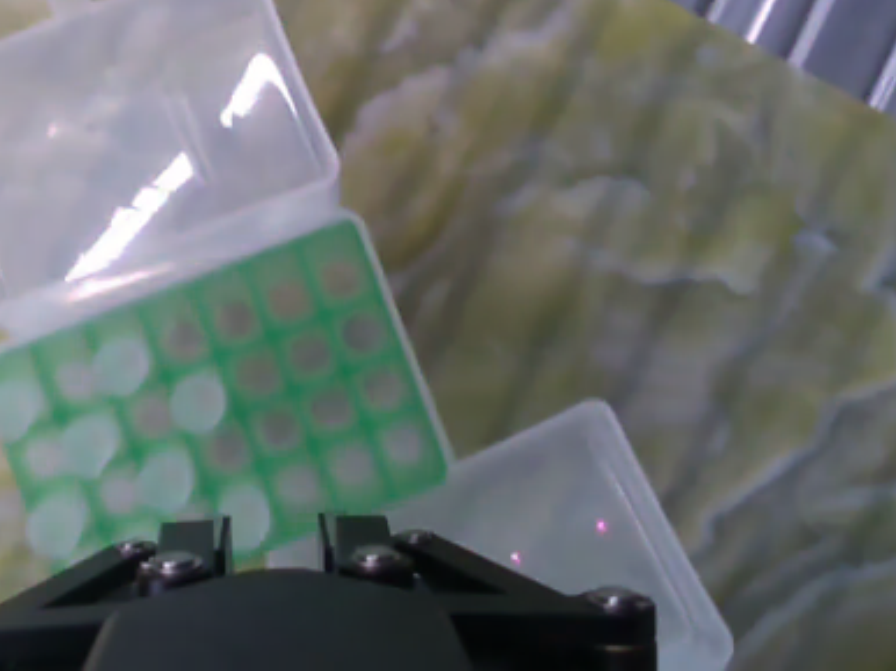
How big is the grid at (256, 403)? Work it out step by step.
Physical size ≈ 12.0 cm
Edges: (20, 491), (408, 347)
Size in the image = √((408 - 20)² + (491 - 347)²) = 414 px
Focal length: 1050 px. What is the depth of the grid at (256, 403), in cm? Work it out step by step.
Depth = focal length × physical size / size in the image = 1050 × 12.0 / 414 = 30.4 cm
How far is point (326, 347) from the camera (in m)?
0.31
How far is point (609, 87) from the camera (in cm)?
44.1
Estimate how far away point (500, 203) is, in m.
0.44
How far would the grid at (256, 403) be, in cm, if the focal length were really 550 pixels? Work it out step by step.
Depth = focal length × physical size / size in the image = 550 × 12.0 / 414 = 15.9 cm
